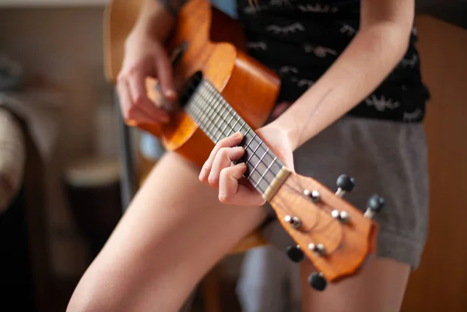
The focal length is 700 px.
Q: What gripper opening do I need for the ukulele neck seen at [229, 125]?
A: 3 cm
B: 2 cm
C: 4 cm
A: C: 4 cm
Q: So how far away from us is the ukulele neck seen at [229, 125] in this picture?
A: 81 cm
B: 358 cm
C: 170 cm
A: A: 81 cm
Q: i need the depth for the headstock seen at [326, 226]
A: 67 cm
B: 33 cm
A: A: 67 cm
